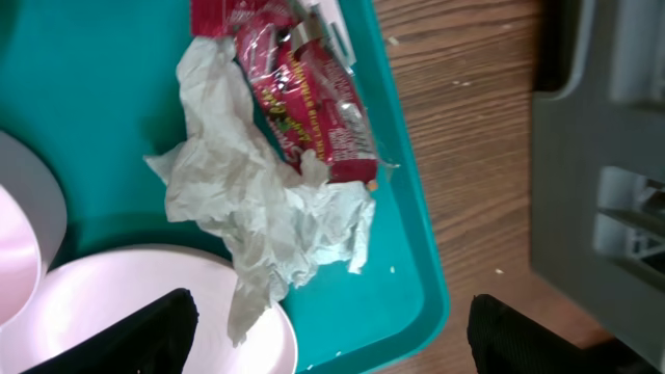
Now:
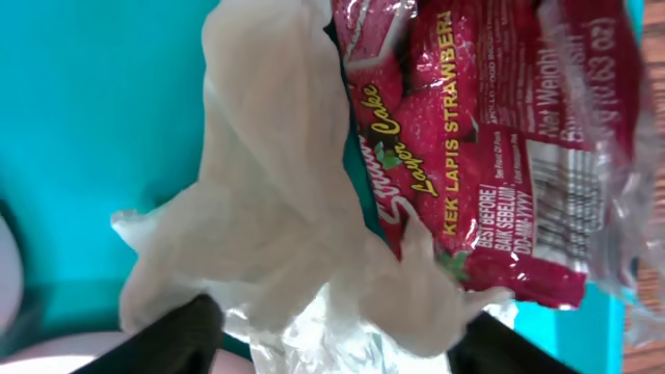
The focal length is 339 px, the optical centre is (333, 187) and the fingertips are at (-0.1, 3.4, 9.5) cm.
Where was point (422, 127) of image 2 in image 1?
[296, 106]
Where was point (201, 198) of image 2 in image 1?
[191, 146]
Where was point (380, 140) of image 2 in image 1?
[277, 117]
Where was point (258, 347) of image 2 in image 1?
[227, 235]
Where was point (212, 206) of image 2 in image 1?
[198, 149]
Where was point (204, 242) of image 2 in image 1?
[197, 166]
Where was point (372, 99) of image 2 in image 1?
[267, 95]
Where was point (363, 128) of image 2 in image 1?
[266, 111]
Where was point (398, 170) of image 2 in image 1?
[290, 131]
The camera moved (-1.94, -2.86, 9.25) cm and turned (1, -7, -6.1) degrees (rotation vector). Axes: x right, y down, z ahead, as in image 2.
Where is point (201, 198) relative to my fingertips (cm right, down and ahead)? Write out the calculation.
Match in image 1: (191, 146)
Lens distortion: small
With the camera's turn undone = (191, 146) rotated by (-1, 7, 6.1) degrees = (242, 141)
Shift in y = 141 - 198 = -57 px
Pixels from centre = 141 - 187 = -46 px
Depth = (focal length · move down - pixels from centre · move ahead) / shift = (339 · (-2.86) - (-46) · 9.25) / (-57) = (-969.54 - (-425.5)) / (-57) = -544.04 / (-57) = 9.5 cm
Right of the camera = (x - centre x) · depth / focal length = (201 - 333) · 9.5 / 339 = -3.7 cm
Down from the camera = (y - centre y) · depth / focal length = (198 - 187) · 9.5 / 339 = 0.3 cm
From the fingertips = (right, down, depth) - fingertips = (-3.7, 0.3, 9.5) - (-0.1, 3.4, 9.5) = (-3.6, -3.1, 0.0) cm
If I closed now, would that point be between the fingertips? no
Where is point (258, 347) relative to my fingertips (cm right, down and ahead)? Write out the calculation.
Match in image 1: (227, 235)
Lens distortion: small
With the camera's turn undone = (227, 235) rotated by (-1, 7, 6.1) degrees = (266, 230)
Shift in y = 230 - 347 = -117 px
Pixels from centre = 230 - 187 = 43 px
Depth = (focal length · move down - pixels from centre · move ahead) / shift = (339 · (-2.86) - 43 · 9.25) / (-117) = (-969.54 - 397.75) / (-117) = -1367.29 / (-117) = 11.7 cm
Right of the camera = (x - centre x) · depth / focal length = (258 - 333) · 11.7 / 339 = -2.6 cm
Down from the camera = (y - centre y) · depth / focal length = (347 - 187) · 11.7 / 339 = 5.5 cm
From the fingertips = (right, down, depth) - fingertips = (-2.6, 5.5, 11.7) - (-0.1, 3.4, 9.5) = (-2.5, 2.1, 2.2) cm
If I closed now, would that point be between the fingertips? no
